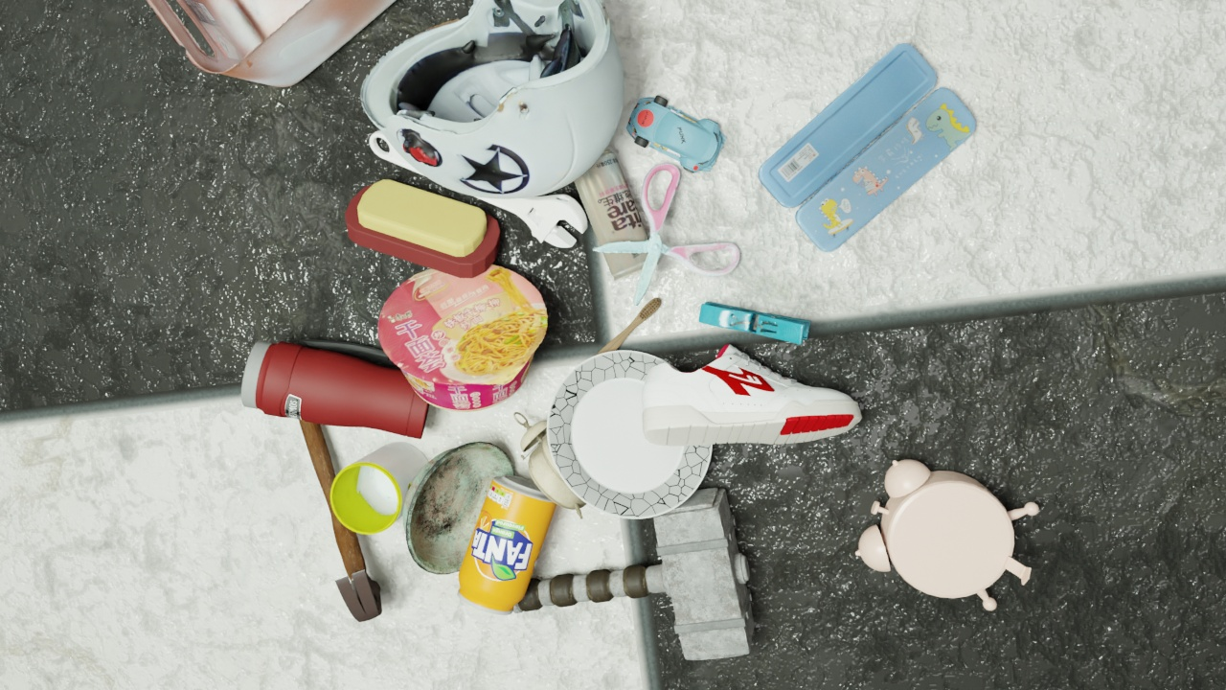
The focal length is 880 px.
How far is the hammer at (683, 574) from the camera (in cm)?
101.9
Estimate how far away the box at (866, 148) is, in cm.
93.4
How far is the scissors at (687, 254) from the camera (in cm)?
94.7
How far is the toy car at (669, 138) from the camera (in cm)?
95.6
